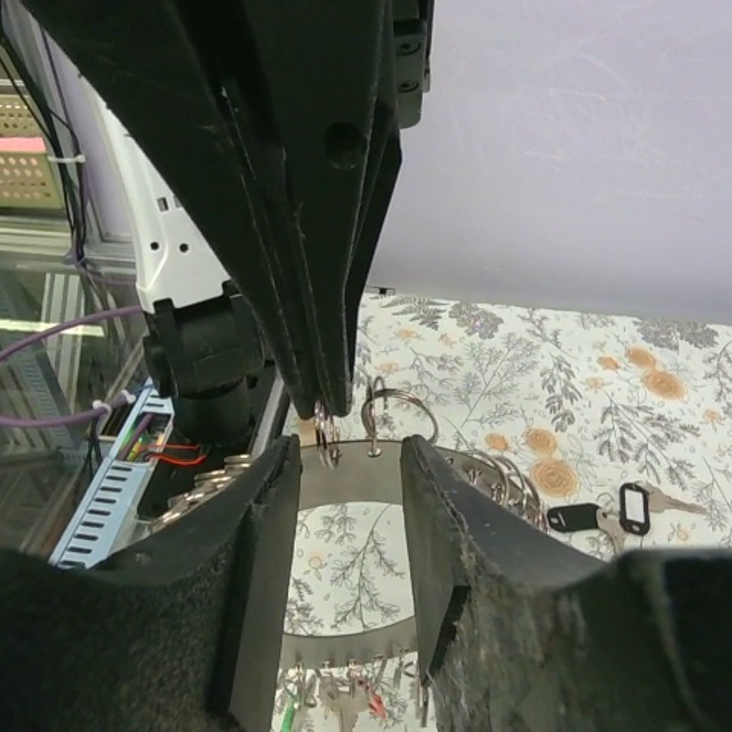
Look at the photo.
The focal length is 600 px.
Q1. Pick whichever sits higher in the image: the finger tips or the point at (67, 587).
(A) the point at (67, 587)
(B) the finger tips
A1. B

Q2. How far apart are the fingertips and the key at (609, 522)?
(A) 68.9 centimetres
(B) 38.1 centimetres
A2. B

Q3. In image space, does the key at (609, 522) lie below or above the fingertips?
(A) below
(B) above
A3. A

